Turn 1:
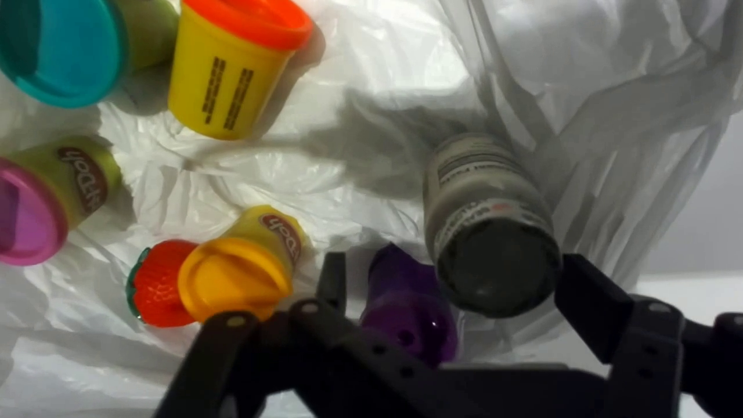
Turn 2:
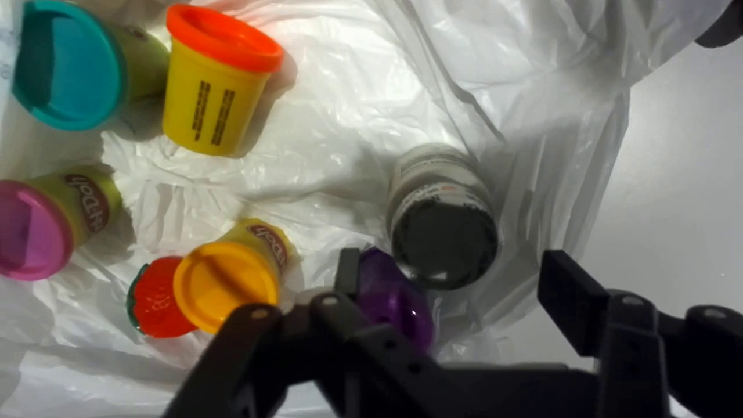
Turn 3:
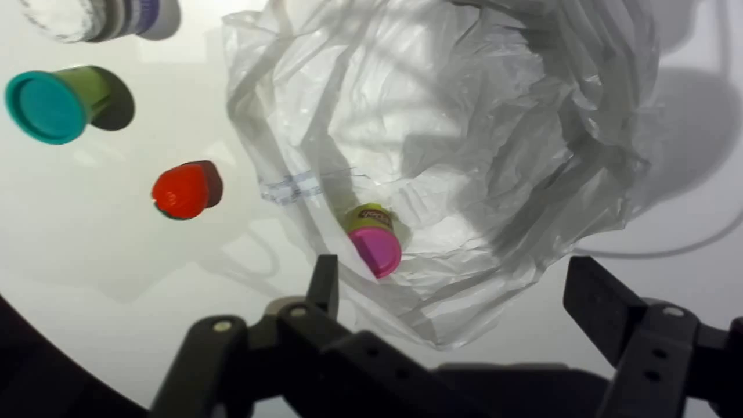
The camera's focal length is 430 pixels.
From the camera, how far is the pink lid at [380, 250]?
about 34.5cm

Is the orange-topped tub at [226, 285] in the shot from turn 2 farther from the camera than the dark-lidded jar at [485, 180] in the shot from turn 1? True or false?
true

